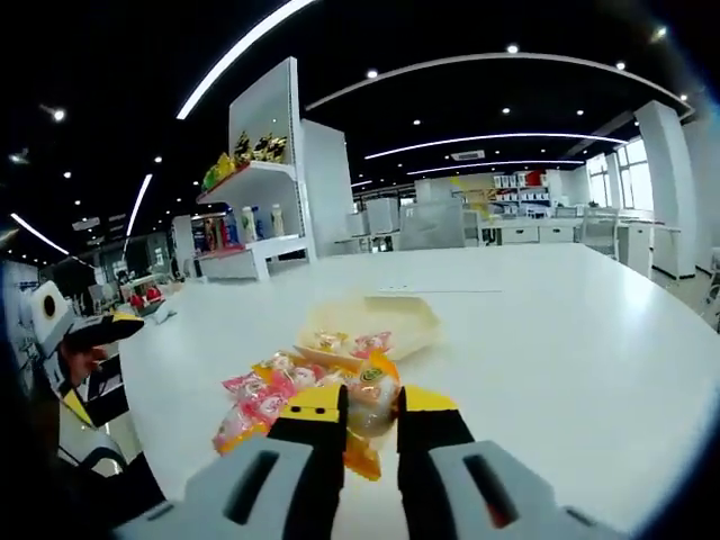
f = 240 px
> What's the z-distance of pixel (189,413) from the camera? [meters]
0.185 meters
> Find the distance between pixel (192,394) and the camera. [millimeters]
222 millimeters
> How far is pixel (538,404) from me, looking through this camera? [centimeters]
15.5 centimeters
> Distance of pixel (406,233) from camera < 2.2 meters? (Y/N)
Y
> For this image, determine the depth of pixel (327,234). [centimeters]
312.7 centimeters
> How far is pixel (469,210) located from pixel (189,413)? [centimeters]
234.6 centimeters
